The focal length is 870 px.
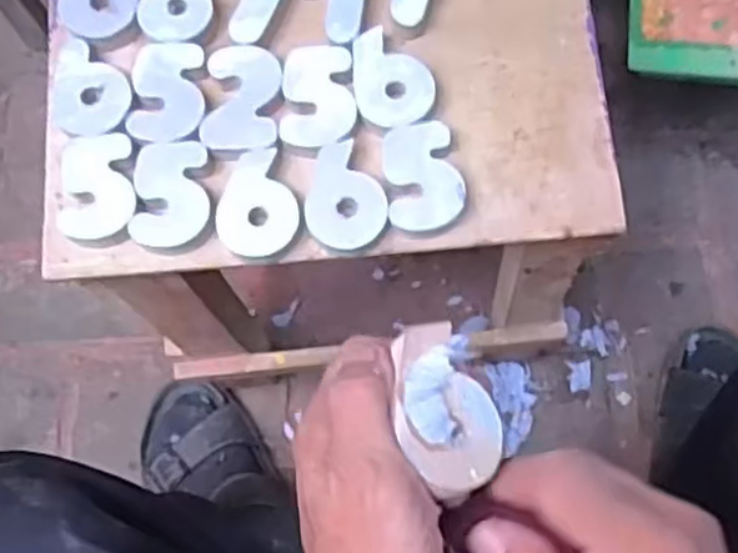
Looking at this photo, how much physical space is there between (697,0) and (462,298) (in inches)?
13.29

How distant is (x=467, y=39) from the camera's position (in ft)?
1.73

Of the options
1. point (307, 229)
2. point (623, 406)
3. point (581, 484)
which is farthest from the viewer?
point (623, 406)

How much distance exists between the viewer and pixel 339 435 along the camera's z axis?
30.3 centimetres

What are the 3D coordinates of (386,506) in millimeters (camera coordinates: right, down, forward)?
(6, 76, 284)

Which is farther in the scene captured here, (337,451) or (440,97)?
(440,97)

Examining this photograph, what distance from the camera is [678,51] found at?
679 mm

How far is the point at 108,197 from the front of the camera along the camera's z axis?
496 millimetres

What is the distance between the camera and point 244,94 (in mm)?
512

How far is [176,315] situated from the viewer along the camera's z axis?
576 mm

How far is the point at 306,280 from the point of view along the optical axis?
34.26 inches

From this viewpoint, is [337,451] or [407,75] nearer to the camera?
[337,451]

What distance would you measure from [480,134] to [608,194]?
0.269 ft

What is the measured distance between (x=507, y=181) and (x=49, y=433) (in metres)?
0.57

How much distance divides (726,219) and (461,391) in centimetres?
64.2

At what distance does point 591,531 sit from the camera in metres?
0.29

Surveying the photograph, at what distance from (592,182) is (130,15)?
0.29m

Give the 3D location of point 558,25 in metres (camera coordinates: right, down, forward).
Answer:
(0.116, -0.152, 0.527)

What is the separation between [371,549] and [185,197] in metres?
0.27

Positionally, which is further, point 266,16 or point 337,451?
point 266,16

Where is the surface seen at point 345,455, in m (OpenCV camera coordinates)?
(-0.008, 0.061, 0.295)

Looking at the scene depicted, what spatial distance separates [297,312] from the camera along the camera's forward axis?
0.86m

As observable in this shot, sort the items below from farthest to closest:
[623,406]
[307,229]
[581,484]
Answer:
[623,406]
[307,229]
[581,484]
